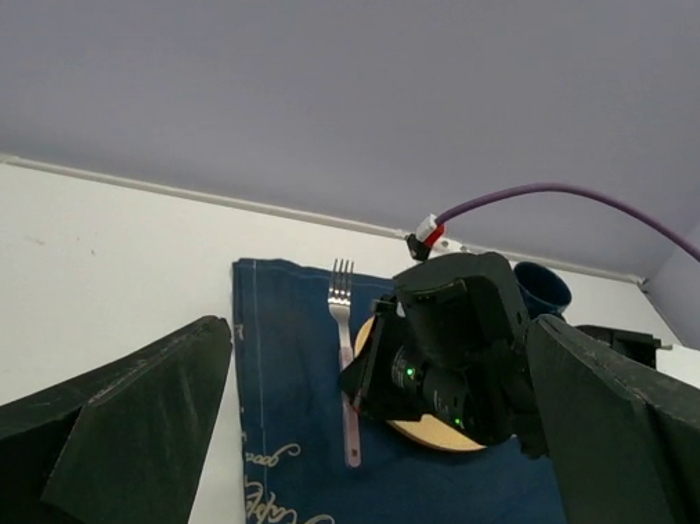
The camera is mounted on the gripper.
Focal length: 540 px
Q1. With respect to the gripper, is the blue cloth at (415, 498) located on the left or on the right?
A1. right

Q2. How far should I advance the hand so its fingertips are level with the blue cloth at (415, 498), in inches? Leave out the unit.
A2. 2.6

